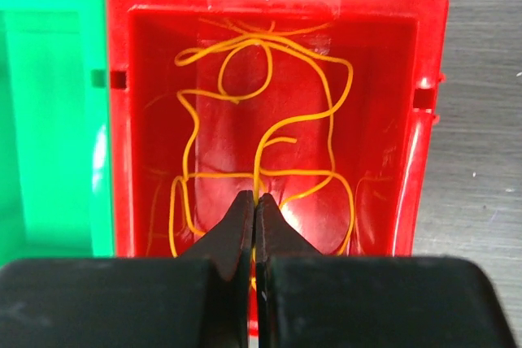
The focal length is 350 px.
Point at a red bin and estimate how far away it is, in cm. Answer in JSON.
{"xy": [199, 141], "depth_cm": 21.2}
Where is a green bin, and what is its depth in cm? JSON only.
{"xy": [15, 107], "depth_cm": 22.3}
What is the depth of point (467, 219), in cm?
20.5
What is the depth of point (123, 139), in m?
0.136
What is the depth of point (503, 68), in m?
0.185
